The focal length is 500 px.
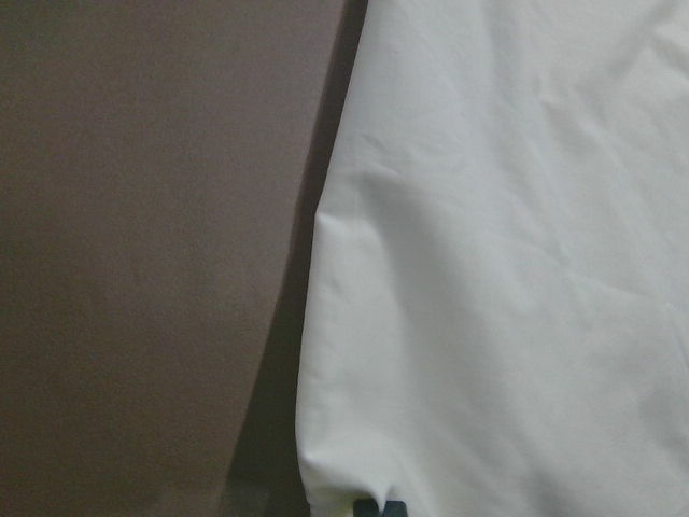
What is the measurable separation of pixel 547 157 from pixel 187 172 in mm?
158

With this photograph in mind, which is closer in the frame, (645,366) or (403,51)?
(403,51)

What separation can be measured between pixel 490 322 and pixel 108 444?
0.449 ft

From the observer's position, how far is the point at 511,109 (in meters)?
0.223

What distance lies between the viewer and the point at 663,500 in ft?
0.718

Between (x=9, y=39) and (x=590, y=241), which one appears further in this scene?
(x=590, y=241)

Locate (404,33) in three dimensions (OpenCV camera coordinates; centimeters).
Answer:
(2.3, -8.9, 19.7)

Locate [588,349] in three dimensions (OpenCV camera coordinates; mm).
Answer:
(105, 38, 216)

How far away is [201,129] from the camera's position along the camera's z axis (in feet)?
0.578

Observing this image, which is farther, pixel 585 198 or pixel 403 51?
pixel 585 198

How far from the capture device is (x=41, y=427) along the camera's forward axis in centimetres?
14.4

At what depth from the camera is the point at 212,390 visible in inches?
6.52

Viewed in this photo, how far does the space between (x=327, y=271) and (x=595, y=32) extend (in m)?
0.206

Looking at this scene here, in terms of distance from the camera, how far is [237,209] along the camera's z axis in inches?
6.99

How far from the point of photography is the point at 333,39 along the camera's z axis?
20.4 cm

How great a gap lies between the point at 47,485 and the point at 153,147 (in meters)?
0.108

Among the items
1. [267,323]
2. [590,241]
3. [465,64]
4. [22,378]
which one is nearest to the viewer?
[22,378]

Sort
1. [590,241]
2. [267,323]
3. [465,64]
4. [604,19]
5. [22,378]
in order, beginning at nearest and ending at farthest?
[22,378] → [267,323] → [465,64] → [590,241] → [604,19]

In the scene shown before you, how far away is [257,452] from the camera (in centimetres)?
16.9

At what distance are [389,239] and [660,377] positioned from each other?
0.152m

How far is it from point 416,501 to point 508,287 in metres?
0.087

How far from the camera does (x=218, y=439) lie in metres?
0.164

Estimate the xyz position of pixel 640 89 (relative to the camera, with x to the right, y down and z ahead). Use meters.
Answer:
(0.164, -0.095, 0.277)
